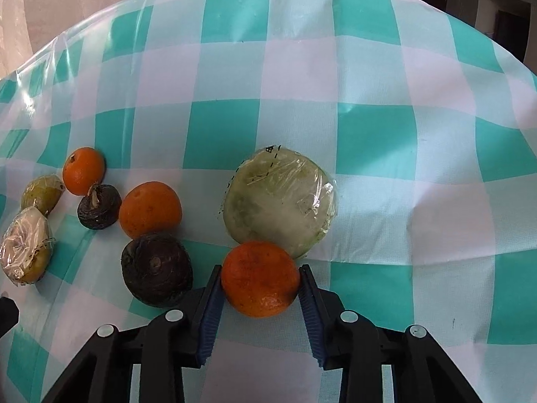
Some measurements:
Question: Tell me the width of the orange located at [259, 275] in the real world.
A: 0.8 cm
B: 3.6 cm
C: 2.2 cm
D: 1.3 cm
Answer: B

Question: Estimate how far from the lens the orange located at [259, 275] is.
A: 6.4 cm
B: 2.7 cm
C: 9.9 cm
D: 4.2 cm
Answer: C

Question: Please tell me the depth of the dark wrinkled fruit located at [156, 263] as seen from the camera.
A: 11.1 cm
B: 6.2 cm
C: 20.0 cm
Answer: A

